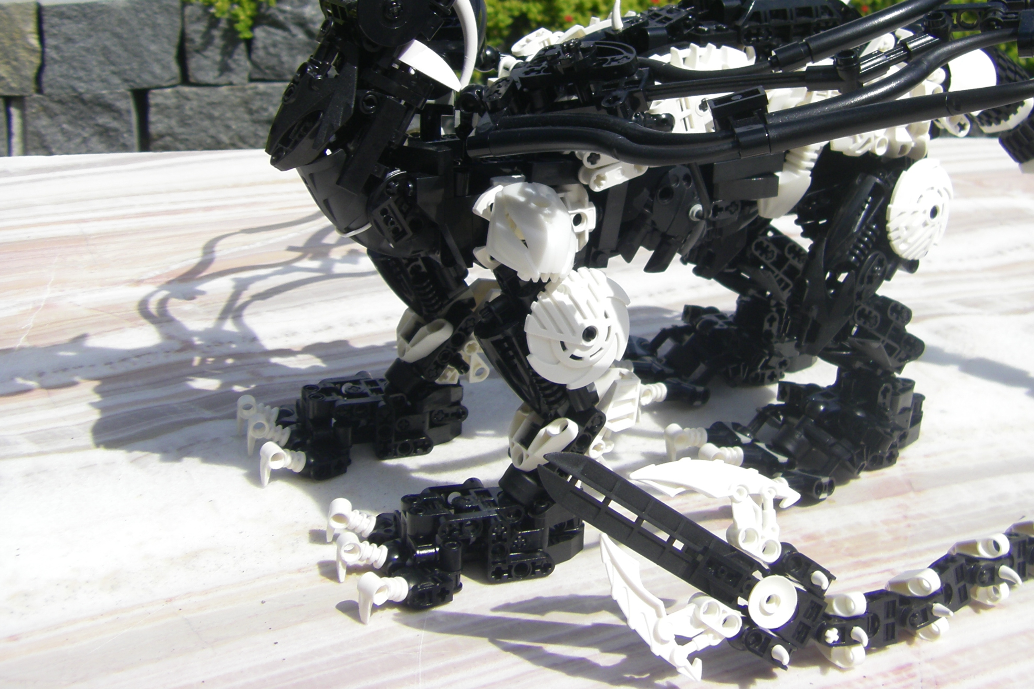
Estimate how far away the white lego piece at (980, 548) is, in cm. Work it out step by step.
Edges: (949, 551), (1008, 539)
Real size ≈ 2.0 cm
Size in the image = √((1008 - 949)² + (551 - 539)²) = 60 px
Focal length ≈ 1490 px
Distance from the camera = focal length × real size / size in the image = 1490 × 2.0 / 60 = 49.7 cm
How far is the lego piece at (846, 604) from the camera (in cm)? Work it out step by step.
Edges: (825, 606), (867, 604)
Real size ≈ 1.3 cm
Size in the image = √((867 - 825)² + (606 - 604)²) = 42 px
Distance from the camera = focal length × real size / size in the image = 1490 × 1.3 / 42 = 46.1 cm
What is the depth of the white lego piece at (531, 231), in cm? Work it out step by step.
Edges: (475, 251), (576, 250)
Real size ≈ 3.2 cm
Size in the image = √((576 - 475)² + (251 - 250)²) = 101 px
Distance from the camera = focal length × real size / size in the image = 1490 × 3.2 / 101 = 47.2 cm
